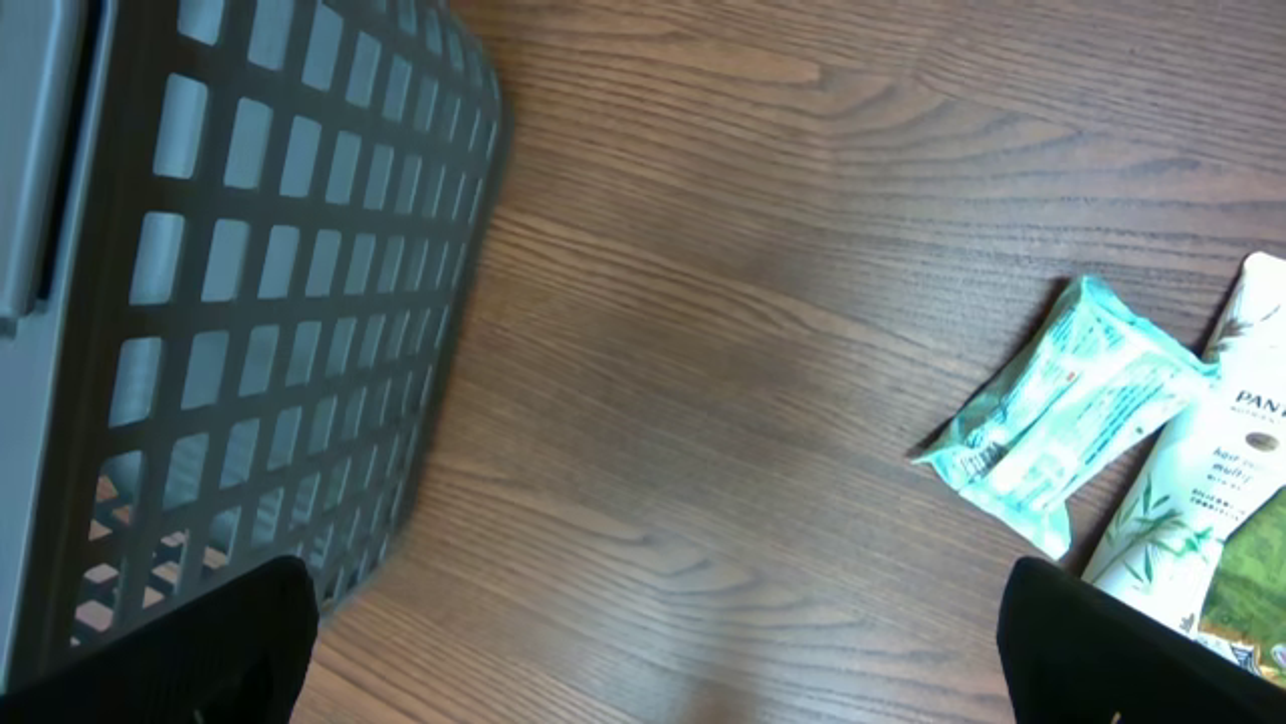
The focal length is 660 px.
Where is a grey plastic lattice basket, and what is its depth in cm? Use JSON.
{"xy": [256, 173], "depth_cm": 19.8}
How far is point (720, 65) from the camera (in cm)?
36.0
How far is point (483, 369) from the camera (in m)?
0.416
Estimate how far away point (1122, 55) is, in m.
0.314
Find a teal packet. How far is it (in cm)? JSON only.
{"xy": [1100, 379], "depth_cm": 30.5}
